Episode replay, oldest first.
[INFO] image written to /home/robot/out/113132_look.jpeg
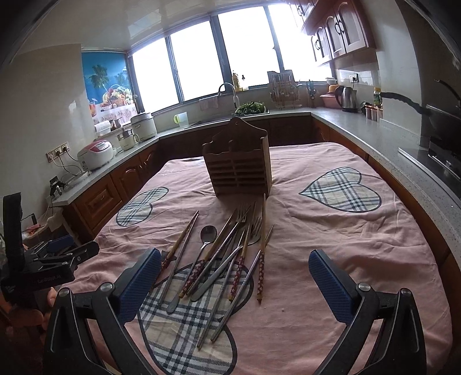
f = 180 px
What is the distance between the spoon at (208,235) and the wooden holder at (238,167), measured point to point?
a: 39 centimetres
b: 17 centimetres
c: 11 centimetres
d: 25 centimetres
b
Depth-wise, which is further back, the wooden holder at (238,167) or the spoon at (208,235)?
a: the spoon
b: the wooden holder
b
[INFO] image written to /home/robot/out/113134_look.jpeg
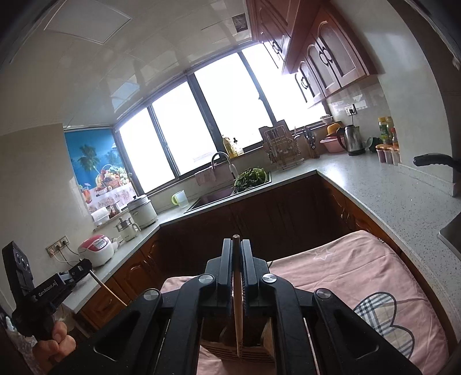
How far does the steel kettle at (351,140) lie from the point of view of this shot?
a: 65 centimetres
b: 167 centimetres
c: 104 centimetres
c
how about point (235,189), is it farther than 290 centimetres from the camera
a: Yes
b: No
b
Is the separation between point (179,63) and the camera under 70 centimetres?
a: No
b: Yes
a
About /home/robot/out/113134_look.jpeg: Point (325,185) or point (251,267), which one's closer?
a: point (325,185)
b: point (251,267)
b
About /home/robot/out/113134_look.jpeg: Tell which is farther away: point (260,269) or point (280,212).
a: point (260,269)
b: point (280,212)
b
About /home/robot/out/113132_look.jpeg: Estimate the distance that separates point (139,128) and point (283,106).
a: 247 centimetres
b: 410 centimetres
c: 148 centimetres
c
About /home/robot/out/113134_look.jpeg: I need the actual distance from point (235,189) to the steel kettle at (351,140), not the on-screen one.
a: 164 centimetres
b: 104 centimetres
b
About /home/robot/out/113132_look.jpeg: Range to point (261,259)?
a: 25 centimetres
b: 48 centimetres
a
